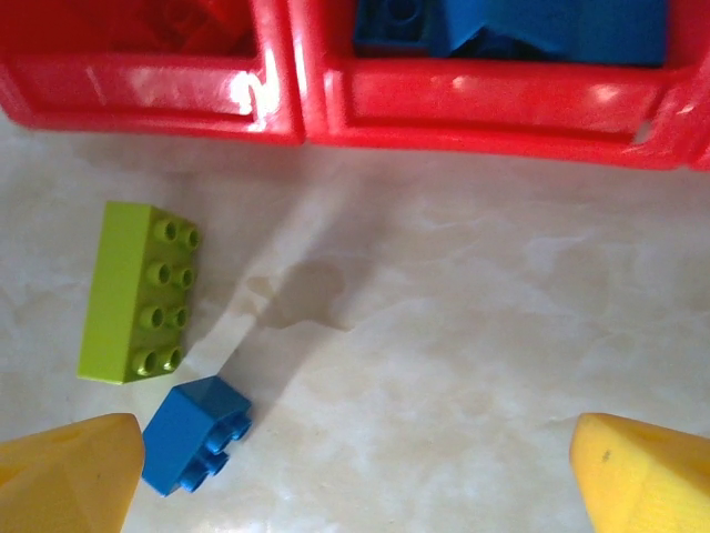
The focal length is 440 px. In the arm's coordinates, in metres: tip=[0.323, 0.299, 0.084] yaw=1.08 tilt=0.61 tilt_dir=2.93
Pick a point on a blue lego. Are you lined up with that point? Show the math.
Blue lego: at (203, 415)
Spot straight below the gripper: (393, 390)
Gap right in the image ≈ -0.060 m
Gap up in the image ≈ -0.005 m
Image right, in the arm's axes = (cos(yaw), sin(yaw)) = (cos(1.08), sin(1.08)) = (0.471, 0.882)
Image up, in the arm's axes = (-sin(yaw), cos(yaw)) = (-0.882, 0.471)
Move = gap right × image right + gap up × image up = -0.060 × (0.471, 0.882) + (-0.005) × (-0.882, 0.471) = (-0.024, -0.055) m
New position = tip + move = (0.323, 0.299) + (-0.024, -0.055) = (0.299, 0.244) m
Distance to move = √((-0.024)² + (-0.055)²) = 0.060 m
Lined up (within 0.02 m)? 0.060 ≥ 0.02, so no
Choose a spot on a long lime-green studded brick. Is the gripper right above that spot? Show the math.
Long lime-green studded brick: at (144, 274)
Spot straight below the gripper: (393, 390)
Gap right in the image ≈ -0.084 m
Gap up in the image ≈ 0.042 m
Image right, in the arm's axes = (cos(yaw), sin(yaw)) = (cos(1.08), sin(1.08)) = (0.471, 0.882)
Image up, in the arm's axes = (-sin(yaw), cos(yaw)) = (-0.882, 0.471)
Move = gap right × image right + gap up × image up = -0.084 × (0.471, 0.882) + 0.042 × (-0.882, 0.471) = (-0.077, -0.054) m
New position = tip + move = (0.323, 0.299) + (-0.077, -0.054) = (0.246, 0.245) m
Distance to move = √((-0.077)² + (-0.054)²) = 0.094 m
Lined up (within 0.02 m)? 0.094 ≥ 0.02, so no
